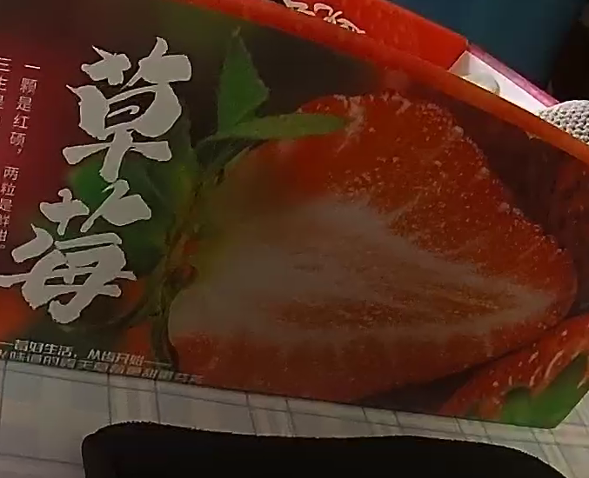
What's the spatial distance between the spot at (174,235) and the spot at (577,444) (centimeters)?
24.5 cm
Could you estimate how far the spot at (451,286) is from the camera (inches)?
8.8 in
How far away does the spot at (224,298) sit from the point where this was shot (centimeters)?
20.1 cm
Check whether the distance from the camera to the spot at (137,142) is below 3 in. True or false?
False
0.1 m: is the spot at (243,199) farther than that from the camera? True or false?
True
